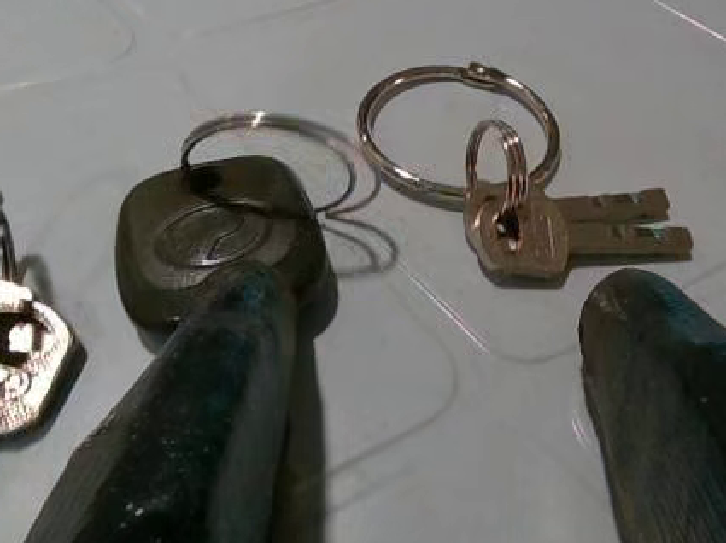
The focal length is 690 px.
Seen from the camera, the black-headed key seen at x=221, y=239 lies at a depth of 11.1 cm.
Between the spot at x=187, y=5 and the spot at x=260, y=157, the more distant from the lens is the spot at x=187, y=5.
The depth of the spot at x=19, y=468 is 9.7 cm.
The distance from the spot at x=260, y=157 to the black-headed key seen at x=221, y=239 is 2.1 cm.
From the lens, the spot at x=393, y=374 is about 10.8 cm away.
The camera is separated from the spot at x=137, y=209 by 11.5 cm.
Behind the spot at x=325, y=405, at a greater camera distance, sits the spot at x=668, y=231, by 2.2 cm.
